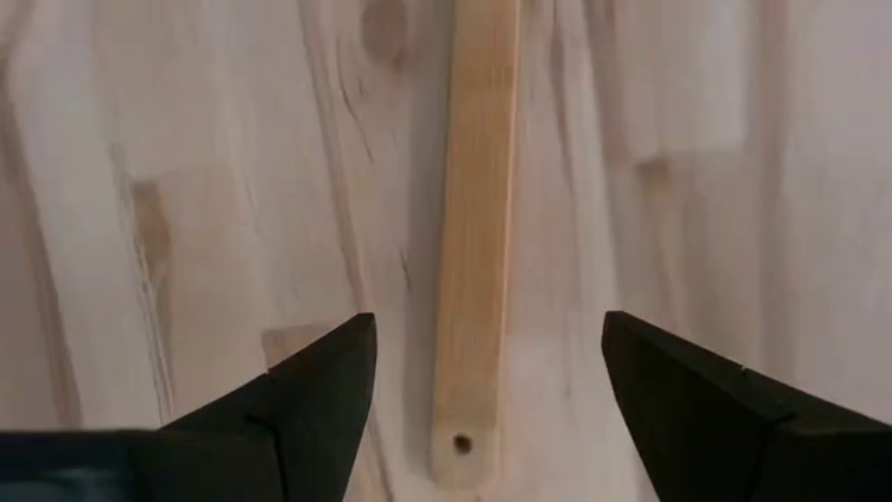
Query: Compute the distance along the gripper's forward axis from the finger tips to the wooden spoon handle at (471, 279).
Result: About 5.0 centimeters.
